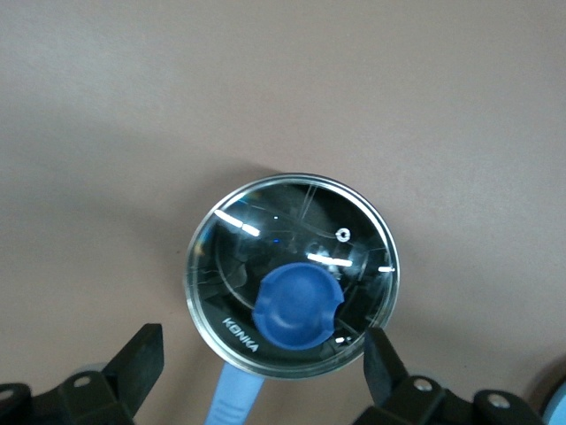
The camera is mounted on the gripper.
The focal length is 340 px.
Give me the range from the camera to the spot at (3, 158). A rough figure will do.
Somewhere near 0.33 m.
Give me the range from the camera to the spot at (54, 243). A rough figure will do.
Somewhere near 0.34 m.
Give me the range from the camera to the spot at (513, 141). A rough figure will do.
Somewhere near 0.35 m.
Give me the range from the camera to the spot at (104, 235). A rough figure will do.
Somewhere near 0.35 m.
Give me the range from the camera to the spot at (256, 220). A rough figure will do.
Somewhere near 0.30 m.
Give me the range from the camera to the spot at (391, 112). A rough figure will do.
Somewhere near 0.34 m.
